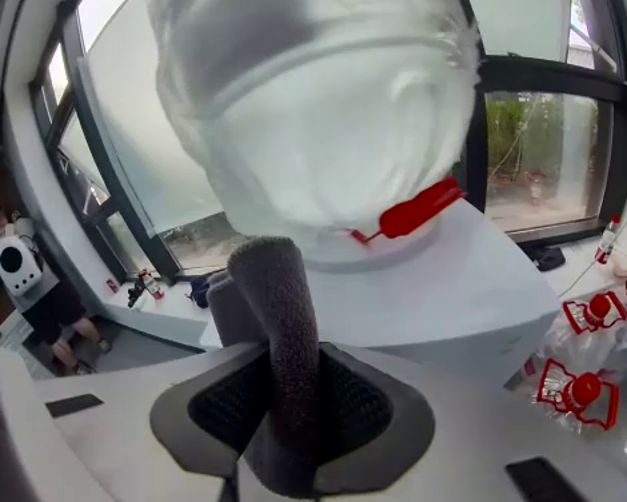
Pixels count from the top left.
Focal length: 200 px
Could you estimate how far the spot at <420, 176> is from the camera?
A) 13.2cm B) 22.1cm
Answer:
A
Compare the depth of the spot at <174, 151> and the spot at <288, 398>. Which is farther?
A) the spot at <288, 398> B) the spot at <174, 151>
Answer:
B
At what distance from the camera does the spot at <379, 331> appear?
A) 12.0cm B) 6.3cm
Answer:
A
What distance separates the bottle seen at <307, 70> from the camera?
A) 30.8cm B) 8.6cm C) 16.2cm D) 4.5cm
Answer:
B
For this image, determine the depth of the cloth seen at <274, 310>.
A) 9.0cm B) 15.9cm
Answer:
A
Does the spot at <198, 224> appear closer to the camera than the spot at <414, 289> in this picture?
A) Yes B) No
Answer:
B
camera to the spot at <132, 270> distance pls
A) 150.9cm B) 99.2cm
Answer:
A
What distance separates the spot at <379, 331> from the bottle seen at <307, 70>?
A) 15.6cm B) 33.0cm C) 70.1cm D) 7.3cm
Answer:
A
